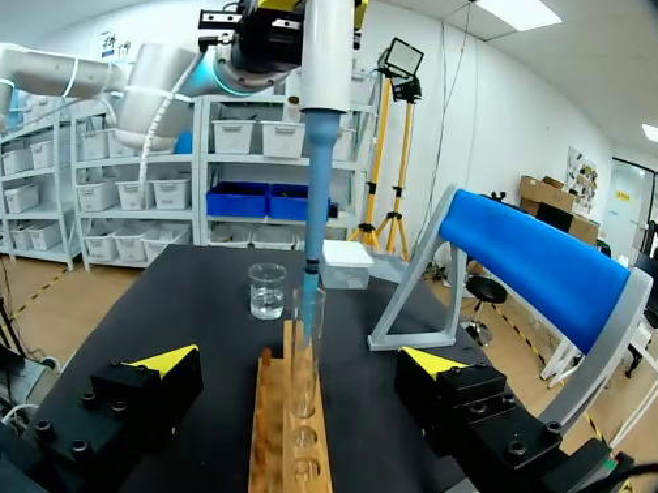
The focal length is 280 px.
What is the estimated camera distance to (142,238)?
1729 mm

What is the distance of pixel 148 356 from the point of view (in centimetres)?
31.7

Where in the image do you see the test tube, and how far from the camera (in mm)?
[308, 326], 166 mm

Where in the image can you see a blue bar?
(543, 264)

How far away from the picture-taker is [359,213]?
224.8 cm

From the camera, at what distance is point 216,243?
193.0 centimetres

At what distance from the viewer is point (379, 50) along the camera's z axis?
2000mm

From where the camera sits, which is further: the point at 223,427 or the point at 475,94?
the point at 475,94

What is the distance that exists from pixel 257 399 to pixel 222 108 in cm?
221.2

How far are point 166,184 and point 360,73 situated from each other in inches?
61.84

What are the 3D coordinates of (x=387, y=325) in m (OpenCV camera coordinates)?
(0.092, 0.121, 0.409)

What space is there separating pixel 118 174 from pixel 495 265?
109.25 inches

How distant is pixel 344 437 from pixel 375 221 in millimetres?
2342

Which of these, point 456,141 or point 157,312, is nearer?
point 157,312

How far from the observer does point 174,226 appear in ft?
6.68

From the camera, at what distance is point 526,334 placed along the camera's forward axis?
1747mm

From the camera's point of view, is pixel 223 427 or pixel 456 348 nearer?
pixel 223 427

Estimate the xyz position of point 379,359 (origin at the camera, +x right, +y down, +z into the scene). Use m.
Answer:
(0.081, 0.175, 0.400)

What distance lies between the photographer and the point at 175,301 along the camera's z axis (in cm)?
46.0
